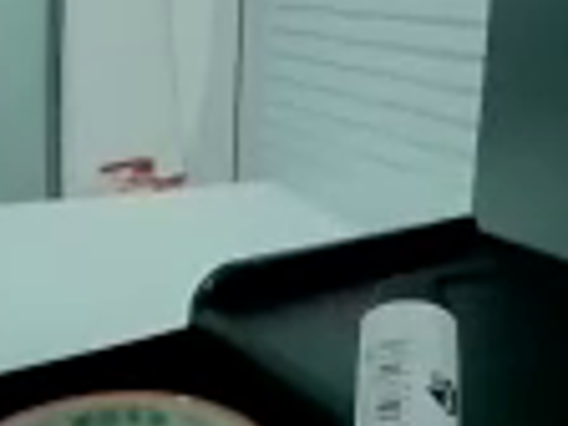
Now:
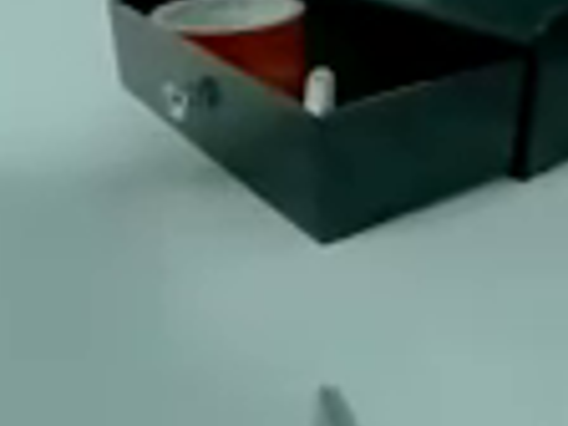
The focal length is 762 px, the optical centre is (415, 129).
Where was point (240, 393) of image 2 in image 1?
out of view
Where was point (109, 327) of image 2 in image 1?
out of view
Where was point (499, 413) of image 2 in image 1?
out of view
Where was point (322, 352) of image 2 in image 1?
out of view
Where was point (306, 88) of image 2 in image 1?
out of view
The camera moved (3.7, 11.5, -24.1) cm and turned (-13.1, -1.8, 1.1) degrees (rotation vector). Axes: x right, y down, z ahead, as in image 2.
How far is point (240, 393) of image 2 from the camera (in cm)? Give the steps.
Same point in image 1: out of view, so can't triangulate
Depth ≈ 22.4 cm
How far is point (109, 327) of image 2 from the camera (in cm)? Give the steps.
Same point in image 1: out of view, so can't triangulate
Depth ≈ 24.8 cm
